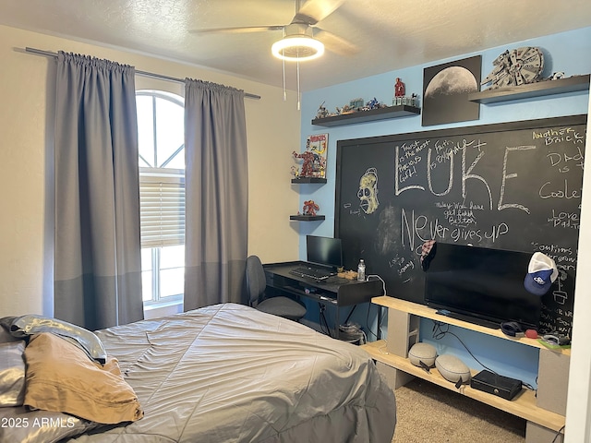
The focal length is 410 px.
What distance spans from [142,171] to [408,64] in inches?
95.4

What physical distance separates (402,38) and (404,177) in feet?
3.76

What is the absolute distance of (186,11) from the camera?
244 cm

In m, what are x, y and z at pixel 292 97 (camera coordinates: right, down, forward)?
(-0.03, -1.34, 4.39)

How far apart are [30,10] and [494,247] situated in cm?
346

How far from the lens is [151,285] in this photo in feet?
12.0

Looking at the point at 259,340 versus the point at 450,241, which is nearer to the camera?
the point at 259,340

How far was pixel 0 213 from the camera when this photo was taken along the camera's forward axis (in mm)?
2812

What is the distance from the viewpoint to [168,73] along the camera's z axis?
3.49m

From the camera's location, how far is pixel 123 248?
10.4 ft

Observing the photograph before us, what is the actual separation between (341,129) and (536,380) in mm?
2658

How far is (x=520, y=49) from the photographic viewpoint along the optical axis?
8.93 ft

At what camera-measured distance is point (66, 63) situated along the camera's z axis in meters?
2.92

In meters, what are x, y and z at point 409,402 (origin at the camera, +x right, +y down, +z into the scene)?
(0.85, 1.35, 3.02)

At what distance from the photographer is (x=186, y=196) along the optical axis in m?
3.54

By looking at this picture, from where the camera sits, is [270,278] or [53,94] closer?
[53,94]

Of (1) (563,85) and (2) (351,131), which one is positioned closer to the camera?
(1) (563,85)

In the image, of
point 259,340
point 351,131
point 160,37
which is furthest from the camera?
point 351,131

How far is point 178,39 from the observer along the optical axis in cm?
294

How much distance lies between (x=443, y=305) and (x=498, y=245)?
0.60m

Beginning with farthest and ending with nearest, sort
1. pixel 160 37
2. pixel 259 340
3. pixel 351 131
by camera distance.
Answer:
pixel 351 131, pixel 160 37, pixel 259 340

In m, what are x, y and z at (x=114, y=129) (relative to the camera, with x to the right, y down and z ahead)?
(-1.39, -0.70, 3.11)

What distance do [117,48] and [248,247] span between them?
210 centimetres
